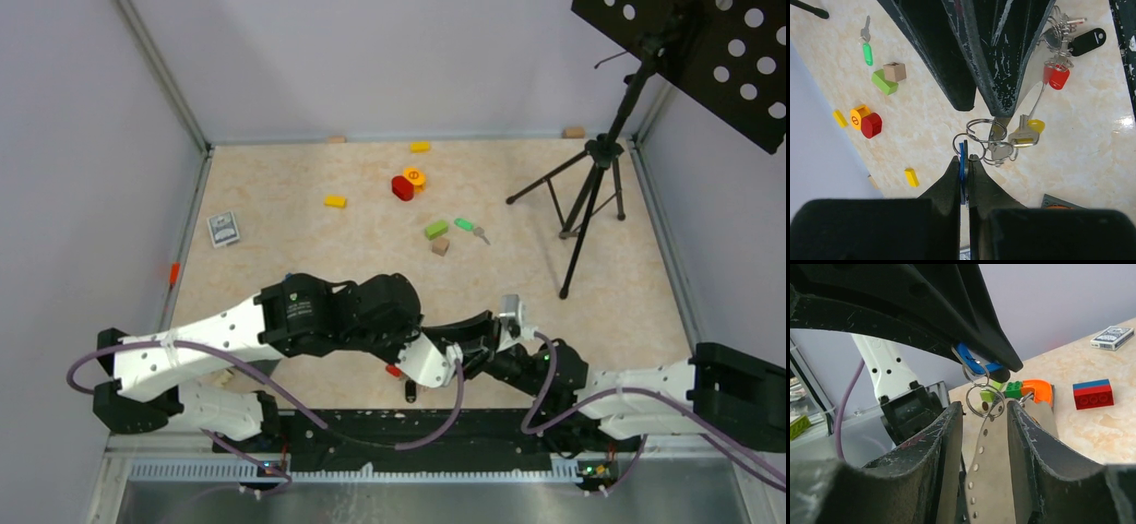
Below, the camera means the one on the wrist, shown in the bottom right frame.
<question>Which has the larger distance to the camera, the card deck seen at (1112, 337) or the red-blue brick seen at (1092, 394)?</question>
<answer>card deck</answer>
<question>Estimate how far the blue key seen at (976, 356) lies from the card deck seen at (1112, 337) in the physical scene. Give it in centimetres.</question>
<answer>60.5</answer>
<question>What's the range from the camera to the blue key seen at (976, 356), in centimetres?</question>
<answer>15.7</answer>
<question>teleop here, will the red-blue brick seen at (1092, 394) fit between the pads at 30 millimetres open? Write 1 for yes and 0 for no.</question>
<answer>0</answer>
